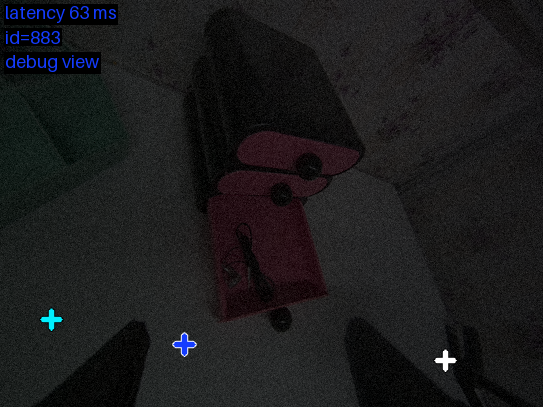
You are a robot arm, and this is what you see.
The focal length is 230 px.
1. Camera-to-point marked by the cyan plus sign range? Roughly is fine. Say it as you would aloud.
twenty centimetres
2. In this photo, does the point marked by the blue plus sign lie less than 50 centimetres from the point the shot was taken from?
yes
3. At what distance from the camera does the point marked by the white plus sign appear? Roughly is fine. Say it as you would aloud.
fifty centimetres
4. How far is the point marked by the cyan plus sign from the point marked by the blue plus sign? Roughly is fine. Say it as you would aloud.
thirteen centimetres
